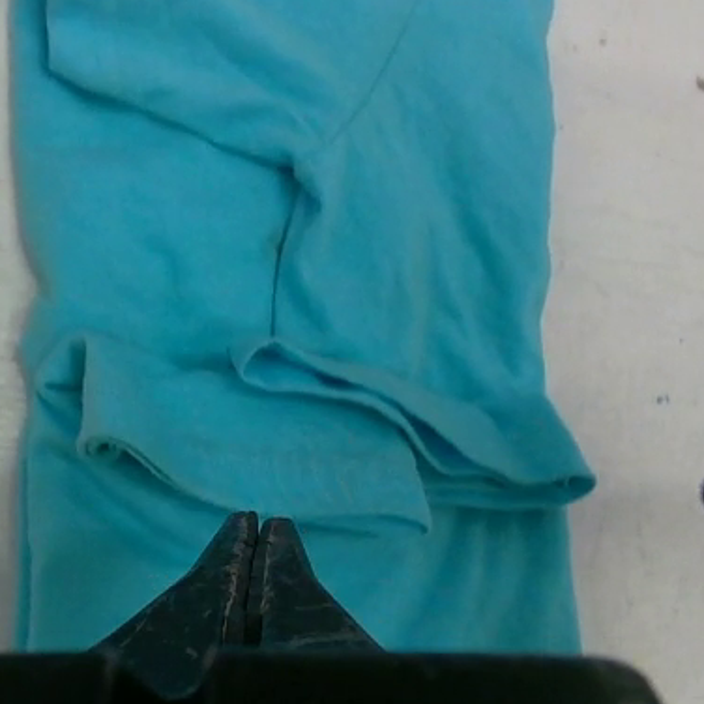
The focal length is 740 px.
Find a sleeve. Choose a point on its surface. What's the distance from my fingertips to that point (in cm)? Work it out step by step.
Where the fingertips would meet: at (262, 533), depth ≈ 14.9 cm
Sleeve: at (263, 73), depth ≈ 22.3 cm
Forward = object depth - fingertip depth = 22.3 - 14.9 = 7.4 cm
Right of the fingertips ≈ -0.3 cm
Down from the fingertips ≈ -13.2 cm
Distance = √(forward² + right² + down²) = √(7.4² + (-0.3)² + (-13.2)²) = 15.1 cm
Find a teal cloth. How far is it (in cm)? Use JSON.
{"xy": [285, 191], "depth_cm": 22.8}
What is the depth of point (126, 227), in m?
0.213
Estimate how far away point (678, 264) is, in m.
0.306
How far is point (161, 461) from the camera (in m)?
0.183
